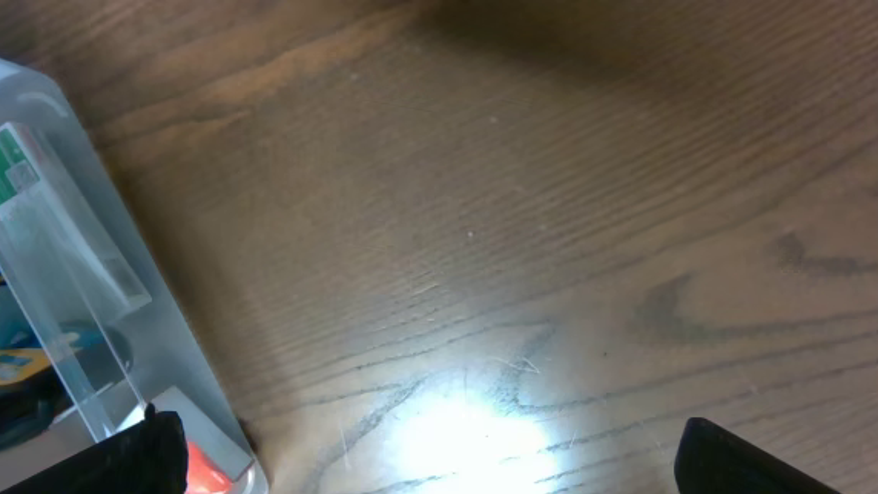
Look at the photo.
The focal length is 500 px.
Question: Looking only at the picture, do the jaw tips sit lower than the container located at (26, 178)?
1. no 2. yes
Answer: 2

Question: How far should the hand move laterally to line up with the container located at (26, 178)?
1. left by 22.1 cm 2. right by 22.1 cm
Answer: 1

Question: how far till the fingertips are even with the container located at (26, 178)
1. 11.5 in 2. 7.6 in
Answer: 2

